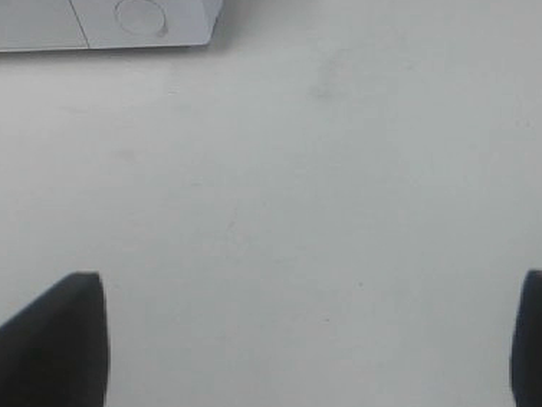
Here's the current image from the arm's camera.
Operator: What's the depth to the point at (92, 360)? Round it.
Robot: 12 centimetres
Operator: How far does the point at (217, 118) lie from the point of view of this shot? Round it.
Robot: 50 centimetres
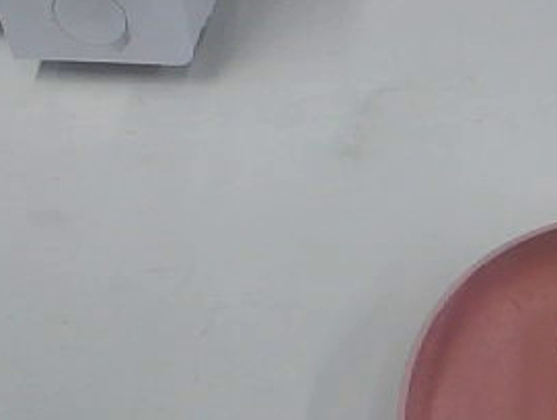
Operator: What's the depth to the point at (477, 89)? Round it.
Robot: 52 centimetres
Operator: How far does the point at (307, 85) lie from the point of view of this shot? Round it.
Robot: 54 centimetres
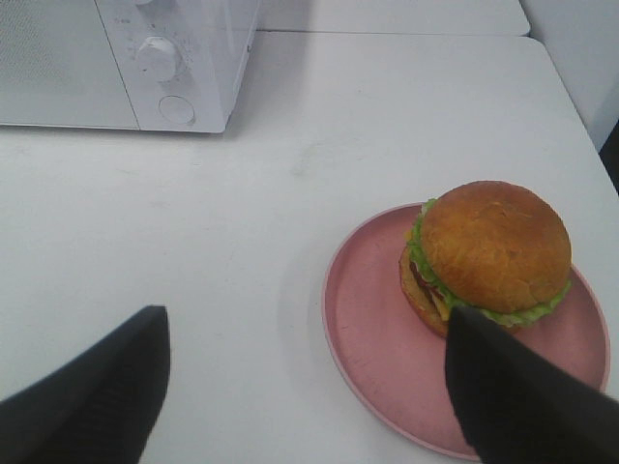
Operator: What's the depth to the point at (579, 163)? Round it.
Robot: 51 centimetres
Operator: How far does the point at (158, 233) lie from the point of view of this shot? Round it.
Robot: 45 centimetres
